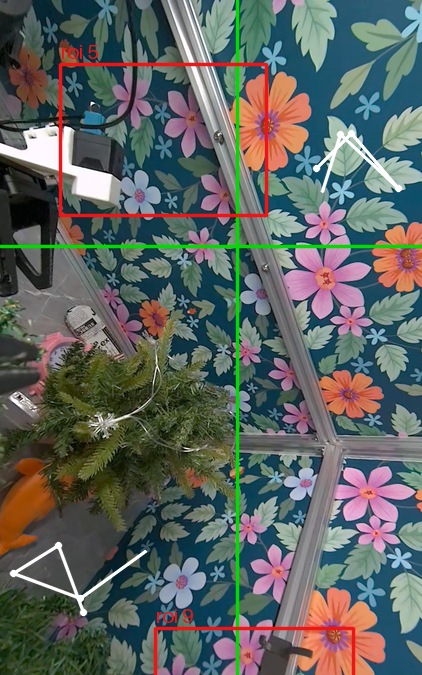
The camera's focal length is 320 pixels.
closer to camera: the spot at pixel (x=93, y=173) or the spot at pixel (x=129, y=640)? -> The spot at pixel (x=93, y=173).
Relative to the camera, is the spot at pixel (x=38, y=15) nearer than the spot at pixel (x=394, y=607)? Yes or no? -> No.
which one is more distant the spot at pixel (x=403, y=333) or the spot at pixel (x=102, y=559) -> The spot at pixel (x=102, y=559).
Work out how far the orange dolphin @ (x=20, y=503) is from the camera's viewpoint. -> About 49.6 centimeters.
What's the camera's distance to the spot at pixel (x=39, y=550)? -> About 55.2 centimeters.
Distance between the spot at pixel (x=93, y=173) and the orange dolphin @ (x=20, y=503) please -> About 51.3 centimeters.
